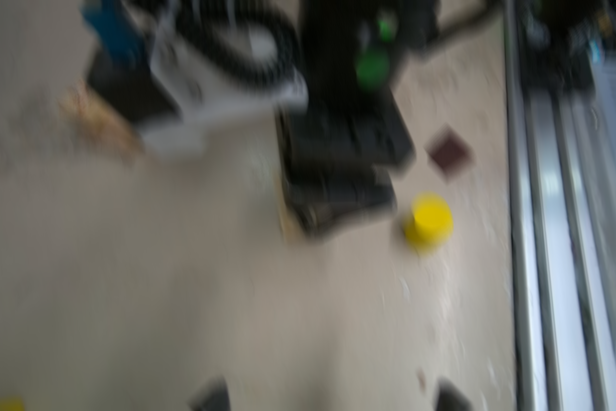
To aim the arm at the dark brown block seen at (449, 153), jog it 11.4 cm to the right and 3.3 cm up.
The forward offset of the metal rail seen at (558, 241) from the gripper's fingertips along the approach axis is 13.0 cm.
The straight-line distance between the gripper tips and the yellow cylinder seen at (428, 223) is 13.7 cm.
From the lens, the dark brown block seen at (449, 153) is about 24.6 cm away.
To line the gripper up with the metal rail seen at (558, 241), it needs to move 19.8 cm to the right.
